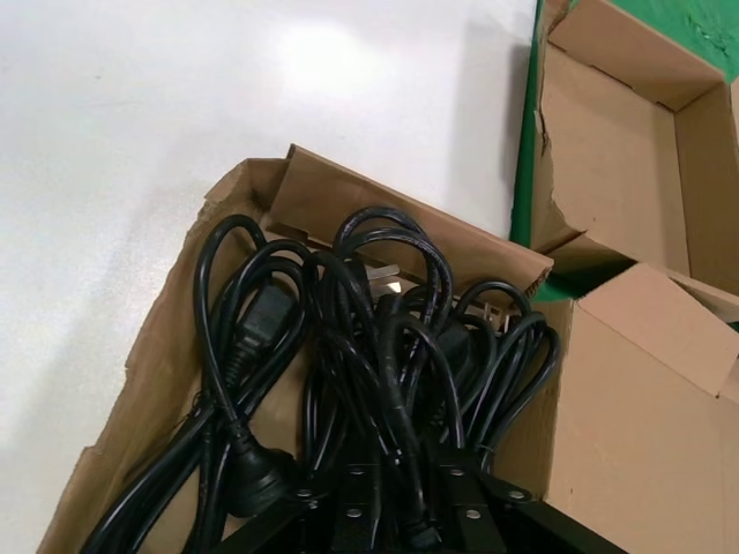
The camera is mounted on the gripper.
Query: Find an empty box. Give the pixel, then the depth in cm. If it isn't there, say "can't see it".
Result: (601, 139), 41.2 cm
